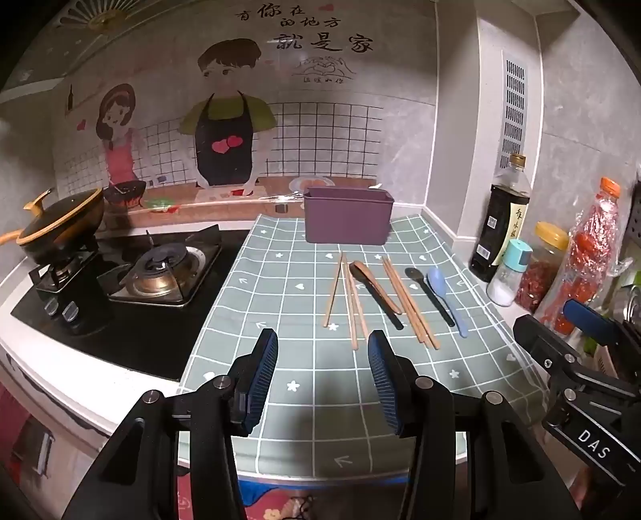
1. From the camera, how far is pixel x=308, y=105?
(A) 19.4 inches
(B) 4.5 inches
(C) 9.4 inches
A
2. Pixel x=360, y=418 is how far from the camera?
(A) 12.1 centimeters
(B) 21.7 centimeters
B
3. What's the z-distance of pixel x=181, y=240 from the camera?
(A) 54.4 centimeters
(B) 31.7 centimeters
A
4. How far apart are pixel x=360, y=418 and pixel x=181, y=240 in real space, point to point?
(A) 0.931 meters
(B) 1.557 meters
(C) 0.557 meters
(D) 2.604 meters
C
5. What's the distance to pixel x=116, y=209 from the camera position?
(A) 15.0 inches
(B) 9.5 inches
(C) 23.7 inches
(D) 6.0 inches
C
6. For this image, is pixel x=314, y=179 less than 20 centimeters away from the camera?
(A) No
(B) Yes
A
